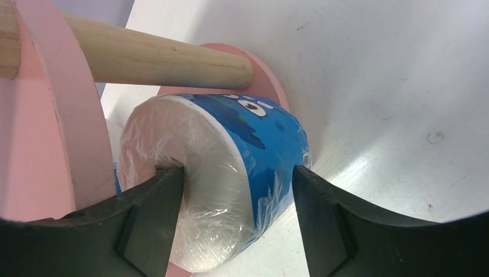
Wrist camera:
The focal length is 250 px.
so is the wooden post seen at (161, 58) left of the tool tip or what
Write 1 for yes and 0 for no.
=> 1
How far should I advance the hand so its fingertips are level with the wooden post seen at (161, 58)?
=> Roughly 4.5 cm
